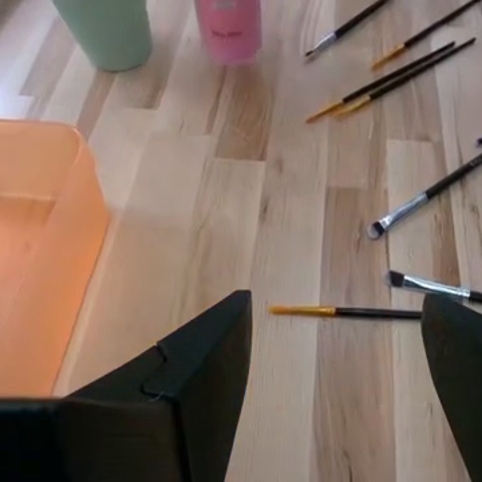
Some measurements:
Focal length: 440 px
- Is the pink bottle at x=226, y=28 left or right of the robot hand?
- left
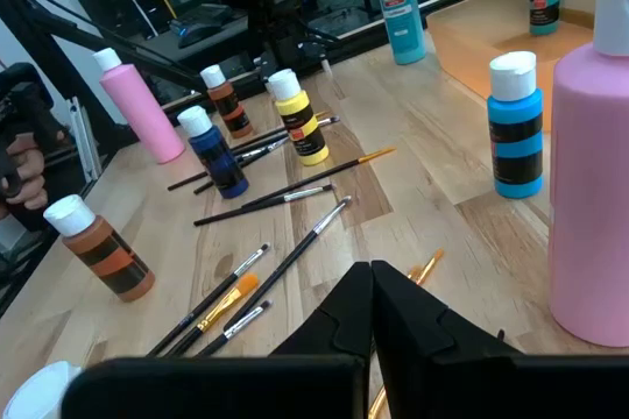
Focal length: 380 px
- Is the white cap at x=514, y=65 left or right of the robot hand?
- right
